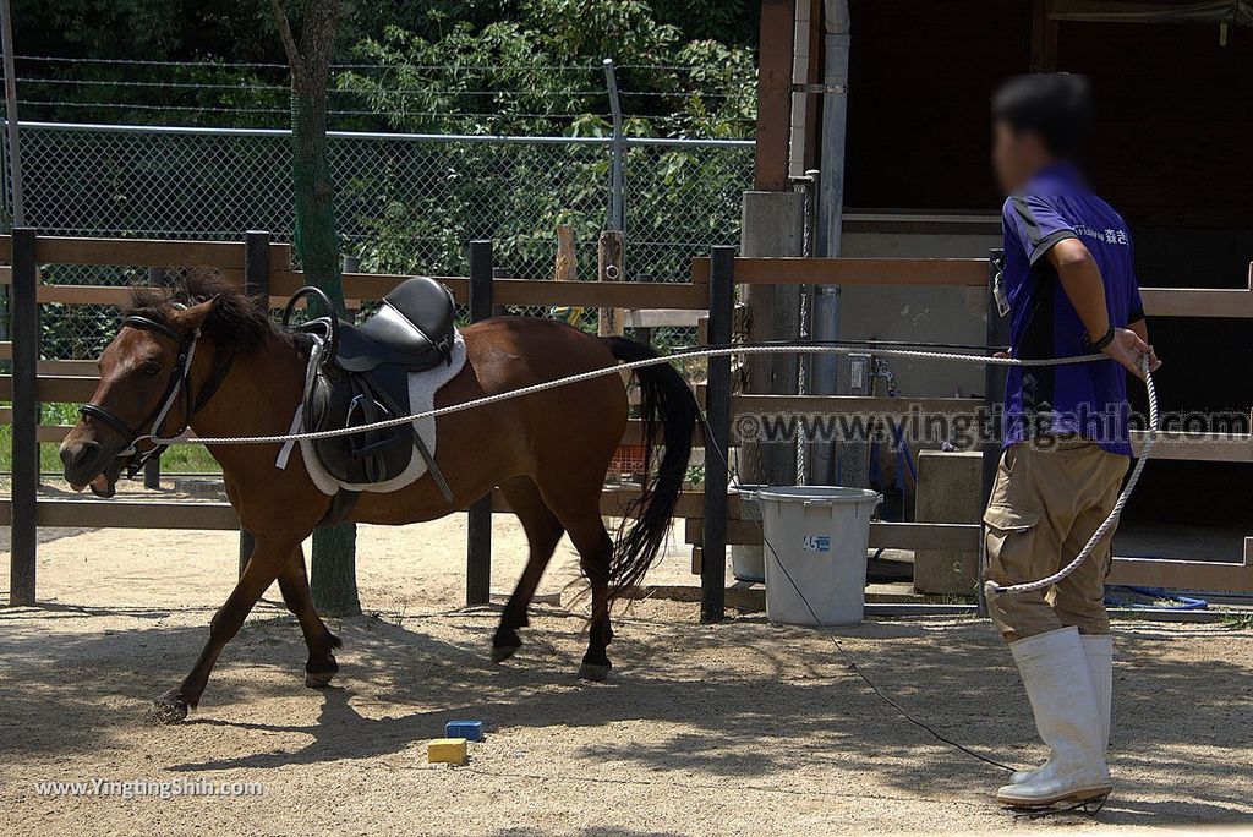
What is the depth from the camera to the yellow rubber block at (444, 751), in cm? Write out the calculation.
Opposite edges: (426, 752), (467, 752)
Physical size across the view: about 12.9 cm
Size in the image = 467 - 426 = 41 px
Focal length: about 2790 px
Depth = focal length * physical size / size in the image = 2790 * 12.9 / 41 = 877.8 cm
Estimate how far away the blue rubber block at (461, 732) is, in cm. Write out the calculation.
Opposite edges: (443, 729), (483, 732)
Physical size across the view: about 13.5 cm
Size in the image = sqrt((483 - 443)^2 + (732 - 729)^2) = 40 px
Depth = focal length * physical size / size in the image = 2790 * 13.5 / 40 = 941.6 cm
